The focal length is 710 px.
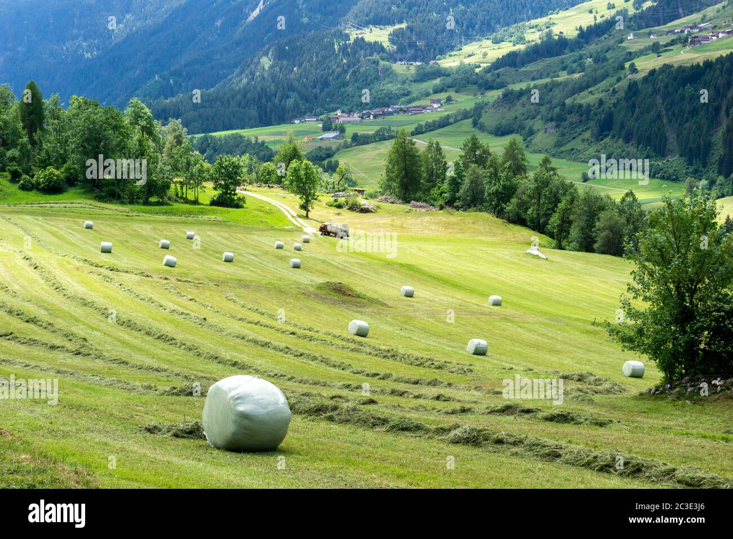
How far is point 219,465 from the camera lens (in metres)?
19.4

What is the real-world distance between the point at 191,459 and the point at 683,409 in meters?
22.3

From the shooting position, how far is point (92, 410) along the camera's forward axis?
84.5 ft

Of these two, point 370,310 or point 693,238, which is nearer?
point 693,238

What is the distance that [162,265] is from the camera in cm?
7100

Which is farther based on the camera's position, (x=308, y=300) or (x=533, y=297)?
(x=533, y=297)

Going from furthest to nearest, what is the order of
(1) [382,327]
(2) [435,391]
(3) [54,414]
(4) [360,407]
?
1. (1) [382,327]
2. (2) [435,391]
3. (4) [360,407]
4. (3) [54,414]

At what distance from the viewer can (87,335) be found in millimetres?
42875

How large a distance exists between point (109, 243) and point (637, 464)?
63.7m

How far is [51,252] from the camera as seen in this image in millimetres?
69188

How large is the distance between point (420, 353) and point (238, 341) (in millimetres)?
11592

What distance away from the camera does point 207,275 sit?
66062 mm

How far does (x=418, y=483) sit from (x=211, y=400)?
7.08 m

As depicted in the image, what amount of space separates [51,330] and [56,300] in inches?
304

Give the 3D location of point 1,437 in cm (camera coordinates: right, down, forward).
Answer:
(-975, 450, 1892)

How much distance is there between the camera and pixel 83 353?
128 feet

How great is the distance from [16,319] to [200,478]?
3203cm

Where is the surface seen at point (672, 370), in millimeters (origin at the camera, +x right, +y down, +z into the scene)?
(15168, 5009, 35062)

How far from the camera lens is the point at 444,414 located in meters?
29.9

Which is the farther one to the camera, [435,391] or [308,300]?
[308,300]

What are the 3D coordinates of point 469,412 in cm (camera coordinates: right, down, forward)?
(447, 618, 3061)
